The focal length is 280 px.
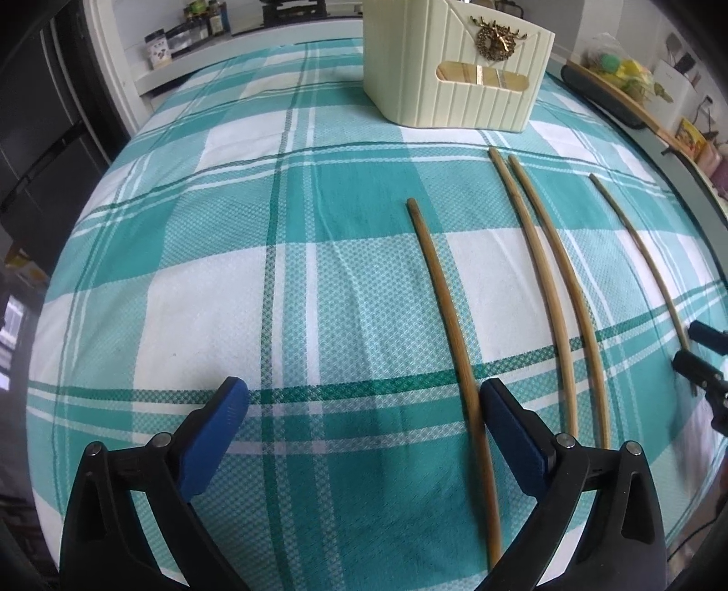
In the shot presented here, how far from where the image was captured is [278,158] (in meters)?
0.184

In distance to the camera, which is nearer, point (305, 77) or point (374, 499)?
point (374, 499)

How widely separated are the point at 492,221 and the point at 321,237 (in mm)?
102

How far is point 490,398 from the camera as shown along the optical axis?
98 millimetres

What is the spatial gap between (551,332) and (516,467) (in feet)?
0.258

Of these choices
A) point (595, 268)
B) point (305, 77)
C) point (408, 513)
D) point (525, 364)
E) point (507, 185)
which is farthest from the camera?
point (305, 77)

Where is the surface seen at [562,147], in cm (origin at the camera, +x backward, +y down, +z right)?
(-21.4, -16.9, 22.0)

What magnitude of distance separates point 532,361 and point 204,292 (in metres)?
0.168

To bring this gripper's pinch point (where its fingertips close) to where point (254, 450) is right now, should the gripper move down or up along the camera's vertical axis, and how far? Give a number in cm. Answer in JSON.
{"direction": "down", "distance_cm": 2.7}

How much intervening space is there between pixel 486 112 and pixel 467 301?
0.193 metres

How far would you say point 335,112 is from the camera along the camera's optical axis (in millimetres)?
219

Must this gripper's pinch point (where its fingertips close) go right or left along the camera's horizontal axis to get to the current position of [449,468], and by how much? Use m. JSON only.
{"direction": "right", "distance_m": 0.035}

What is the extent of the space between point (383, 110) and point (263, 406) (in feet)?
0.804

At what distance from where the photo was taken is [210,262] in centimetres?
14.1

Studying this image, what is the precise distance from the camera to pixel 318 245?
5.69 inches

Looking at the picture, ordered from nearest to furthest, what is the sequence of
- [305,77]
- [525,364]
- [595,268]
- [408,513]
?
[408,513]
[525,364]
[595,268]
[305,77]

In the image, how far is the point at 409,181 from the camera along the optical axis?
0.170 m

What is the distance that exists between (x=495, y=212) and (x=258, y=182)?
0.158m

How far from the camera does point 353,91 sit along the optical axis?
0.814 ft

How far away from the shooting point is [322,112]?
0.723 feet

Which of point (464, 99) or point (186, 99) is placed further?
point (186, 99)

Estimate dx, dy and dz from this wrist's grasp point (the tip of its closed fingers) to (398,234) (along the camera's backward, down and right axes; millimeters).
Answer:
(-17, -70, 20)

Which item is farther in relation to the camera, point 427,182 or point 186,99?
point 186,99

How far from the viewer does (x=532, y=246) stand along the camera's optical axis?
14.2 centimetres

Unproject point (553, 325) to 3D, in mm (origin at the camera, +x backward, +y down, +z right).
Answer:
(-120, 13, 98)

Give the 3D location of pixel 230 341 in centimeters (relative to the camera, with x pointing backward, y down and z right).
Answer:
(-12.0, 1.9, -6.1)

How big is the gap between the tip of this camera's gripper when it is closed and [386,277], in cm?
4.8
